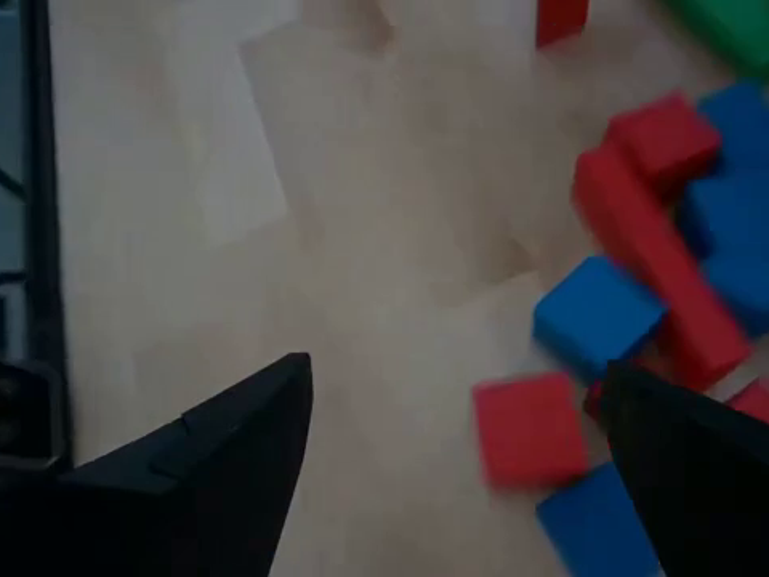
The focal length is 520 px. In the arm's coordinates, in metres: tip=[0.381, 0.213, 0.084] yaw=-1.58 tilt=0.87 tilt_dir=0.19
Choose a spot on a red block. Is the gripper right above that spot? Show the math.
Red block: at (532, 425)
Spot straight below the gripper: (482, 435)
Offset right in the image ≈ 0.015 m
Offset up in the image ≈ 0.002 m
Image right, in the arm's axes = (cos(yaw), sin(yaw)) = (cos(-1.58), sin(-1.58)) = (-0.009, -1.000)
Image up, in the arm's axes = (-sin(yaw), cos(yaw)) = (1.000, -0.009)
Move = offset right × image right + offset up × image up = 0.015 × (-0.009, -1.000) + 0.002 × (1.000, -0.009) = (0.002, -0.015) m
Target = tip + move = (0.381, 0.213) + (0.002, -0.015) = (0.383, 0.198) m
Length of the move = √(0.002² + (-0.015)²) = 0.015 m
Lined up (within 0.02 m)? 0.015 < 0.02, so yes
